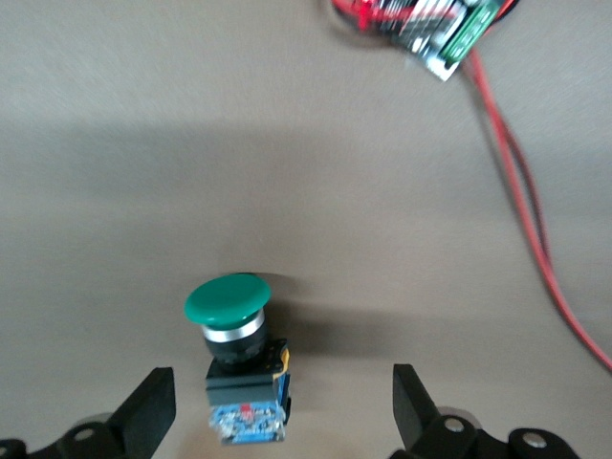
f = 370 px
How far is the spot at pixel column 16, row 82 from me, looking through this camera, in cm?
16.3 cm
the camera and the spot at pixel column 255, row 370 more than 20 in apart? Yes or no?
no
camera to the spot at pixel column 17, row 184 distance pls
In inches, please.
6.9 in
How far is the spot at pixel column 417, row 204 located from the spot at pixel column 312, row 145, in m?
0.055 m
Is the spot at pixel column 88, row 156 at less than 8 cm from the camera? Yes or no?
no
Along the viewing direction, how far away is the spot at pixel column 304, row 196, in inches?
6.7 in
